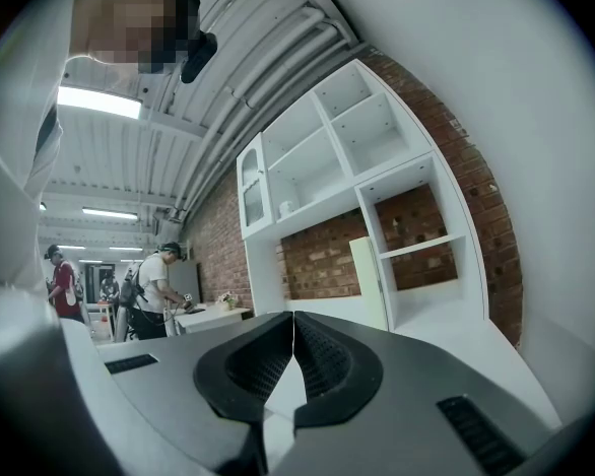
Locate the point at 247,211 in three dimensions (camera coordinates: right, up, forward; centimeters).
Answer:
(-30.2, 15.8, 88.7)

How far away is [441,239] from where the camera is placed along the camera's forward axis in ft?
1.053

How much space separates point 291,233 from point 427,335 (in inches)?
32.43

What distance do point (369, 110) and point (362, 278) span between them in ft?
2.177

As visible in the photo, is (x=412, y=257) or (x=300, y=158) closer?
(x=412, y=257)

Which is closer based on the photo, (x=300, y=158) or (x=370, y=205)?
(x=370, y=205)

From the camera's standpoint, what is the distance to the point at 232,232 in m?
1.586

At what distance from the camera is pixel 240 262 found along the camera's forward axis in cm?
146.2

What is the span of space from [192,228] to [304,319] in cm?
325.4

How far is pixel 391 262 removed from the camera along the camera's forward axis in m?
0.652

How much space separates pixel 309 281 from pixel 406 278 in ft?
1.807

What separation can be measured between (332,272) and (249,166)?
2.728ft

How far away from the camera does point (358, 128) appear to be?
58.3 centimetres

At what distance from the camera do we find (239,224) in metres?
1.503

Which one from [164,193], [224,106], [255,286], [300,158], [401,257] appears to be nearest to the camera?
[401,257]

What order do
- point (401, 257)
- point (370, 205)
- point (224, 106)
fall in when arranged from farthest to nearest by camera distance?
point (224, 106), point (401, 257), point (370, 205)

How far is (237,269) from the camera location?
1497 mm

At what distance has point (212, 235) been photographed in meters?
1.937

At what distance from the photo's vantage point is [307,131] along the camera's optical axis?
88.1 cm

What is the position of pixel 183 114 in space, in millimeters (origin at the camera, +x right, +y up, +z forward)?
(-1294, 1385, 1193)

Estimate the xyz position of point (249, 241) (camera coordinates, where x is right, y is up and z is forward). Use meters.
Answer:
(-0.295, -0.019, 0.915)

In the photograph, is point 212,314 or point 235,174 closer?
point 212,314

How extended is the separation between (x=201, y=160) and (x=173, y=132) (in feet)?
2.068
